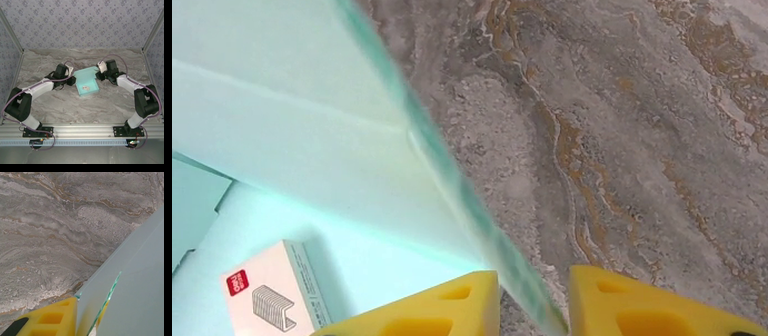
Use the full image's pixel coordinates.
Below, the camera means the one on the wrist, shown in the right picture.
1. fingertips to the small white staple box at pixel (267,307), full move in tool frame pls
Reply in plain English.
The hand-frame displacement from the fingertips to the small white staple box at pixel (267,307) is 10.9 centimetres to the left, 7.3 centimetres down and 6.0 centimetres forward.
